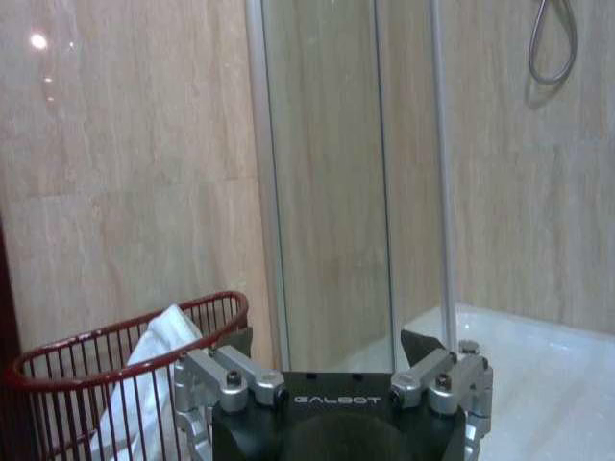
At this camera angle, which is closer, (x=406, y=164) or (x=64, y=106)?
(x=406, y=164)

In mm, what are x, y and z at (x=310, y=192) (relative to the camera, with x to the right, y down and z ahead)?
(-6, -70, 709)

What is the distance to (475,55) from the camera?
1.188 metres

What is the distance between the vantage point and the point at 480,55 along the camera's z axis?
46.20 inches

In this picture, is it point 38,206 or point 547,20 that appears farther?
point 547,20

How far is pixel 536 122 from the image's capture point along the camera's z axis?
41.57 inches

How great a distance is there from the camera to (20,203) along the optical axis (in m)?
0.547

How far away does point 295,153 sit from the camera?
73.9 centimetres

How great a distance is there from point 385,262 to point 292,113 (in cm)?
35.3

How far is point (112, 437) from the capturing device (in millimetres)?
439

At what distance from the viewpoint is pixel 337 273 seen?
66.6 cm

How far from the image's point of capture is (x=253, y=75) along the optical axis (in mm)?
803

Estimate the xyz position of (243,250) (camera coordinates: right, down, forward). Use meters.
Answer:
(-0.178, 0.031, 0.797)

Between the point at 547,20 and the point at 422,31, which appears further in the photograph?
the point at 547,20

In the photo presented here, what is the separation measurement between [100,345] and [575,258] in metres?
1.320

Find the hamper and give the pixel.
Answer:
[57, 375]

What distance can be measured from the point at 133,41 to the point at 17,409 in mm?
551

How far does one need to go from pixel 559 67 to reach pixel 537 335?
662mm
